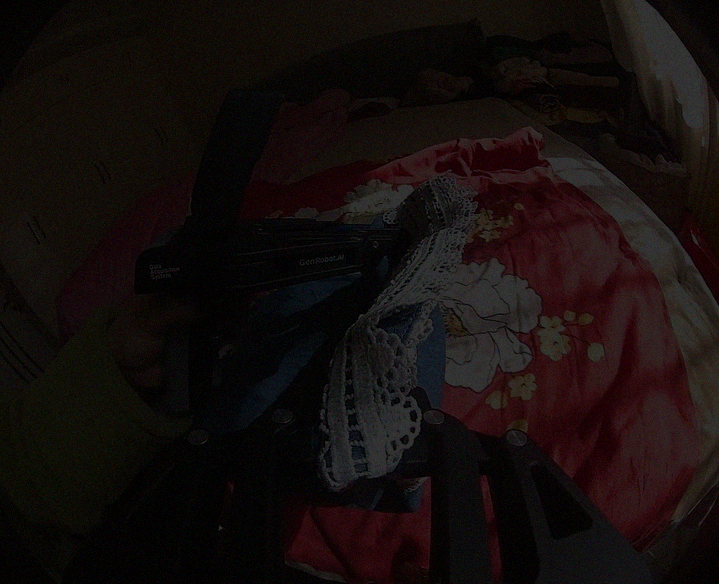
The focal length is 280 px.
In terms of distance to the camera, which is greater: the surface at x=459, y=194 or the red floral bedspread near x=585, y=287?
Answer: The red floral bedspread near x=585, y=287
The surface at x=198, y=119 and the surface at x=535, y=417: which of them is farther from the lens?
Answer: The surface at x=198, y=119
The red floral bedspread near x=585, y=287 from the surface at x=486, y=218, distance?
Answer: Approximately 18 cm
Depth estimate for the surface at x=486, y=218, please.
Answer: Approximately 34 cm
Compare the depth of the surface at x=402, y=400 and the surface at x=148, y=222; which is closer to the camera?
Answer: The surface at x=402, y=400
